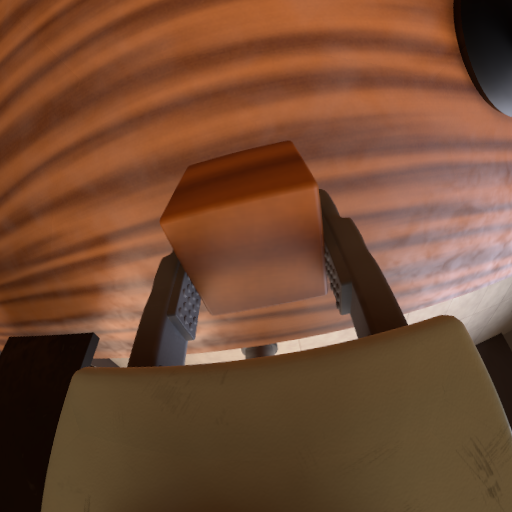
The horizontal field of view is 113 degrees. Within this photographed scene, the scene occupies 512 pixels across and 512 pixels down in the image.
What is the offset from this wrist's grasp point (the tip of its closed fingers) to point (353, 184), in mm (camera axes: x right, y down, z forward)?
(101, -48, 116)

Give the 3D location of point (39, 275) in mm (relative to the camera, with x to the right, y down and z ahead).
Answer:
(-348, 31, 317)

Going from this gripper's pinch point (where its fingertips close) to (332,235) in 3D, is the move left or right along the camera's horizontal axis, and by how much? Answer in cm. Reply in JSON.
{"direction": "right", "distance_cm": 2.7}

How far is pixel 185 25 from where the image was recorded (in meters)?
0.147

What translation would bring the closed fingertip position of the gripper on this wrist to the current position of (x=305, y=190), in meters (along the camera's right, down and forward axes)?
(0.015, 0.007, -0.061)

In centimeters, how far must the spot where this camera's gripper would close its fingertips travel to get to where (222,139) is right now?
12.0

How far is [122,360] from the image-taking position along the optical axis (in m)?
2.365

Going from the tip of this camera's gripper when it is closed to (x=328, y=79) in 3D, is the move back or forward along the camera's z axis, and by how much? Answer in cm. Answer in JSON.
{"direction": "forward", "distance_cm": 5.0}

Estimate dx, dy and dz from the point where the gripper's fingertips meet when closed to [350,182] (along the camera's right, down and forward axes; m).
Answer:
(0.097, -0.050, 0.115)

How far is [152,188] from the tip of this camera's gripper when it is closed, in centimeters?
15.9

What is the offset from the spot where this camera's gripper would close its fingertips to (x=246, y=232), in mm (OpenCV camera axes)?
(-2, 18, -52)

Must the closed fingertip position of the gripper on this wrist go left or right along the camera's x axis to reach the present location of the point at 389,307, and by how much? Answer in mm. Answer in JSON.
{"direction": "right", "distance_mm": 35}

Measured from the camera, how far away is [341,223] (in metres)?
0.090

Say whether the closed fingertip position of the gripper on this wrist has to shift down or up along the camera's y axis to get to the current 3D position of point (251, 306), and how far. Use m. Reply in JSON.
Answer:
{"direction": "down", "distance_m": 0.045}

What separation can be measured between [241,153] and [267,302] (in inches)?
2.51

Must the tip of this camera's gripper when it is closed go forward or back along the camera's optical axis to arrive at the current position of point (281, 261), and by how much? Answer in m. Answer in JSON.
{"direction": "back", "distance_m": 0.044}

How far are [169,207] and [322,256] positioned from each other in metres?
0.054

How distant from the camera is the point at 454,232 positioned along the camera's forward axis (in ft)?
0.950

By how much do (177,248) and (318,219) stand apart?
0.046 m

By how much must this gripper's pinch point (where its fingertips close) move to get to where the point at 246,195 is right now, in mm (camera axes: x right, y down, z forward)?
(-2, 8, -59)
